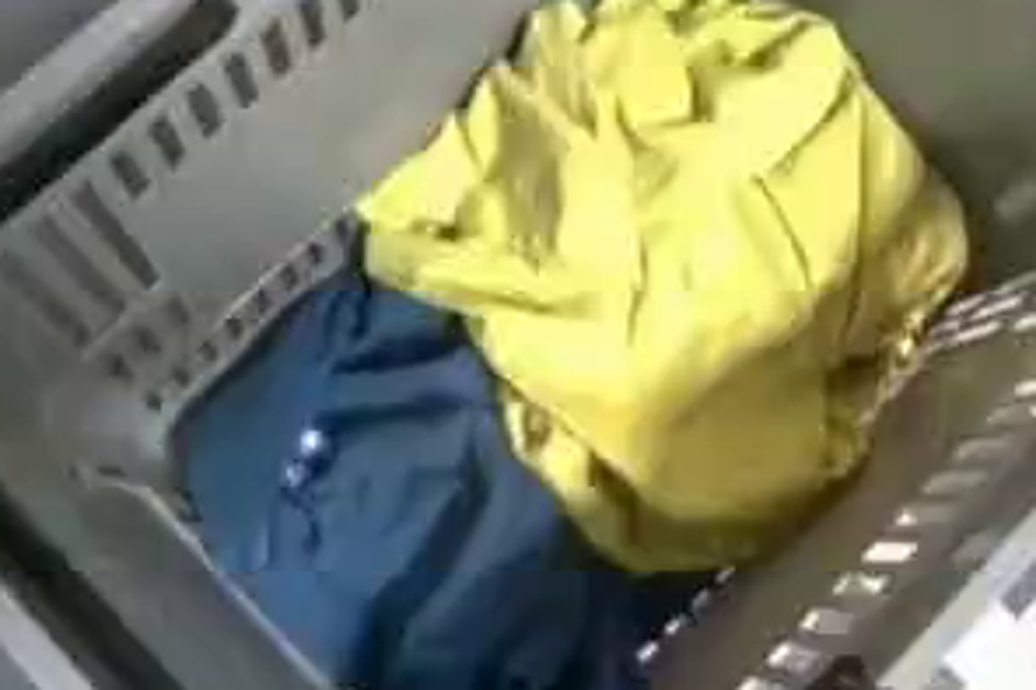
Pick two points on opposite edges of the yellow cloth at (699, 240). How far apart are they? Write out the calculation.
True size ≈ 21.6 cm
Edges: (506, 399), (876, 95)
Size in pixels = sqrt((876 - 506)^2 + (399 - 95)^2) = 479 px
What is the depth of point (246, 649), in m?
0.43
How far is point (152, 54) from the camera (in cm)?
33.9
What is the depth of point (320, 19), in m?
0.39
